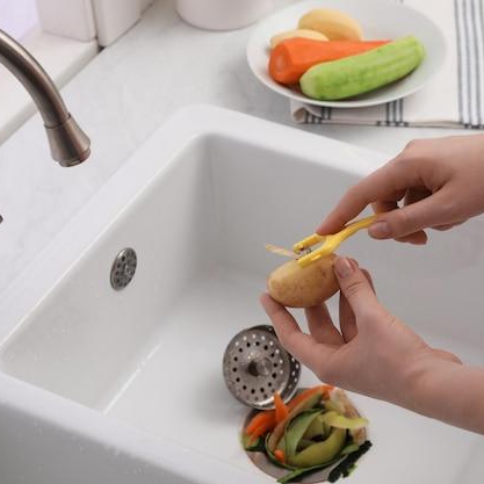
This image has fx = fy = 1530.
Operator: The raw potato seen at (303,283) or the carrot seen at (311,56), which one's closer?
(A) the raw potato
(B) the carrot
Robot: (A) the raw potato
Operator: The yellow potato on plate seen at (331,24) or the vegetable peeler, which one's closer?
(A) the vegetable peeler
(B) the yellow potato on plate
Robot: (A) the vegetable peeler
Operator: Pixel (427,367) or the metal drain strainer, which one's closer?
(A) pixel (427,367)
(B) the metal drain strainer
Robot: (A) pixel (427,367)
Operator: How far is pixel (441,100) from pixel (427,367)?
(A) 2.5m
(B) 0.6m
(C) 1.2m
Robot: (B) 0.6m
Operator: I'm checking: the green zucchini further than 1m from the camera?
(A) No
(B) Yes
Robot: (B) Yes
